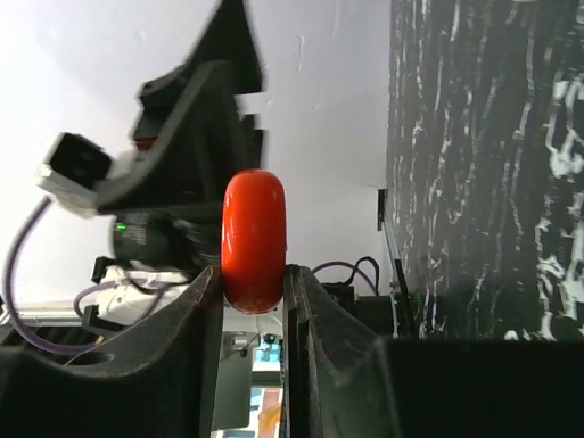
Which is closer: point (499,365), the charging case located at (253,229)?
point (499,365)
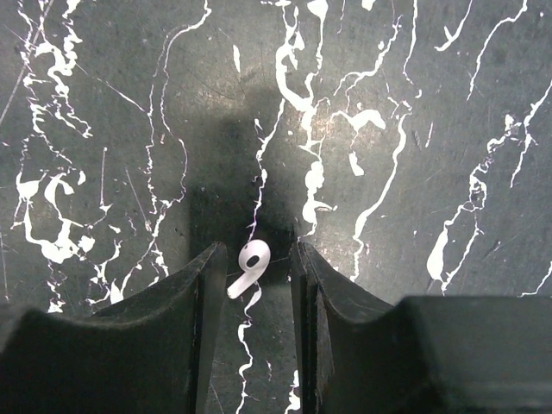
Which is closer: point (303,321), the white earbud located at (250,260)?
point (303,321)
